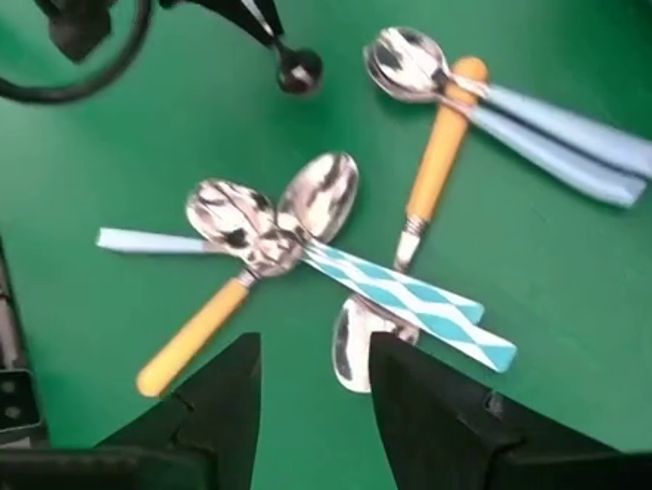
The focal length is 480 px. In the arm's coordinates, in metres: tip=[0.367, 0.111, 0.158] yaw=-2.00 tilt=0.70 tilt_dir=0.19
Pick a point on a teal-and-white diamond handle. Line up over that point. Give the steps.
Teal-and-white diamond handle: at (424, 304)
Going straight down, the gripper lands at: (423, 358)
Offset right in the picture ≈ 0.004 m
Offset up in the picture ≈ 0.026 m
Picture right, in the arm's axes = (cos(yaw), sin(yaw)) = (cos(-2.00), sin(-2.00)) = (-0.416, -0.909)
Picture up, in the arm's axes = (-sin(yaw), cos(yaw)) = (0.909, -0.416)
Move = offset right × picture right + offset up × picture up = 0.004 × (-0.416, -0.909) + 0.026 × (0.909, -0.416) = (0.022, -0.014) m
Target = tip + move = (0.367, 0.111) + (0.022, -0.014) = (0.389, 0.097) m
Distance to move = √(0.022² + (-0.014)²) = 0.026 m
Lined up before the move (within 0.02 m)? 0.026 ≥ 0.02, so no
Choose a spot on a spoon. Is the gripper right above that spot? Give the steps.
Spoon: at (627, 152)
Going straight down, the gripper lands at: (423, 358)
Offset right in the picture ≈ 0.098 m
Offset up in the picture ≈ 0.093 m
Picture right, in the arm's axes = (cos(yaw), sin(yaw)) = (cos(-2.00), sin(-2.00)) = (-0.416, -0.909)
Picture up, in the arm's axes = (-sin(yaw), cos(yaw)) = (0.909, -0.416)
Move = offset right × picture right + offset up × picture up = 0.098 × (-0.416, -0.909) + 0.093 × (0.909, -0.416) = (0.044, -0.128) m
Target = tip + move = (0.367, 0.111) + (0.044, -0.128) = (0.411, -0.017) m
Distance to move = √(0.044² + (-0.128)²) = 0.135 m
Lined up (within 0.02 m)? 0.135 ≥ 0.02, so no
